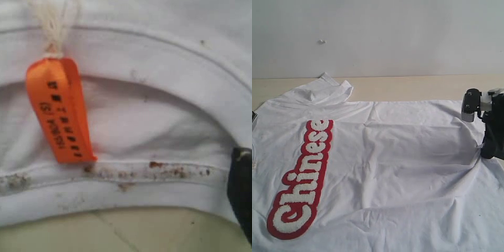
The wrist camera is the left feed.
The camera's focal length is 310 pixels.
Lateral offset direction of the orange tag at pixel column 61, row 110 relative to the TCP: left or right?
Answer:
left
